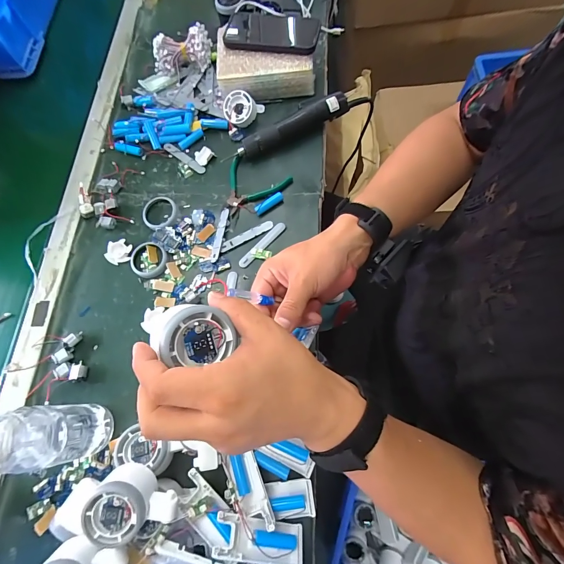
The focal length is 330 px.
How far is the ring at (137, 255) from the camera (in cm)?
51.8
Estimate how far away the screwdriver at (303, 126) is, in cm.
56.6
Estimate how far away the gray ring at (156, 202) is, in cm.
54.5
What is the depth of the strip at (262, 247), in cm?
51.1
